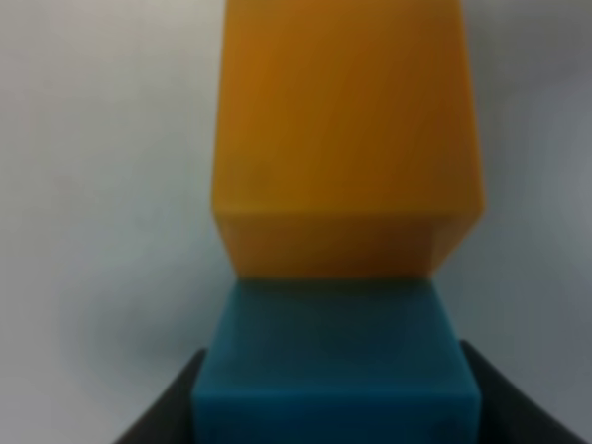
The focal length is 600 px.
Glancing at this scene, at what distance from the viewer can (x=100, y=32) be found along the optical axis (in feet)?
0.418

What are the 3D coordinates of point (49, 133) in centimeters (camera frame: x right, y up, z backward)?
(-5.4, 2.0, -13.5)

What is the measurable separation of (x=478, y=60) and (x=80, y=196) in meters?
0.094

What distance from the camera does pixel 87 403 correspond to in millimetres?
96

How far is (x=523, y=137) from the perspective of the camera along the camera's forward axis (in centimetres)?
13.8

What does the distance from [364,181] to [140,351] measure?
0.279 ft

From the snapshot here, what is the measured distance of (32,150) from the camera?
0.448ft

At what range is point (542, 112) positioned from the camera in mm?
136

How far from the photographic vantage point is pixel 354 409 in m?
0.100

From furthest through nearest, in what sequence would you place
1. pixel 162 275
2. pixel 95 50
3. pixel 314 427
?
pixel 162 275 → pixel 95 50 → pixel 314 427

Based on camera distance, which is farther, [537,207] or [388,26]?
[537,207]

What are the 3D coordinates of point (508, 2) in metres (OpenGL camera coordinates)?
(0.045, 0.046, -0.127)

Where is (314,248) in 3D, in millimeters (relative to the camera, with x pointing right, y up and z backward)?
(4, -5, -114)

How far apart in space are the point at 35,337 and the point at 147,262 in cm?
3.6

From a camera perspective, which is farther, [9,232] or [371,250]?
[9,232]

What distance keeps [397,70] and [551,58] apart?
0.158 feet

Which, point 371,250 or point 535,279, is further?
point 535,279

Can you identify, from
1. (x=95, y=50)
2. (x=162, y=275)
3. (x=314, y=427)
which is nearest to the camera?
(x=314, y=427)

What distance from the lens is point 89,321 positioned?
0.504ft

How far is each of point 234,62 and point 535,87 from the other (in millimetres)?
71

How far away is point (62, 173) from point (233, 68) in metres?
0.058

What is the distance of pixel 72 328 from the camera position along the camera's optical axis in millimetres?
154

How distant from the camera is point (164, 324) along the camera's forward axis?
154mm
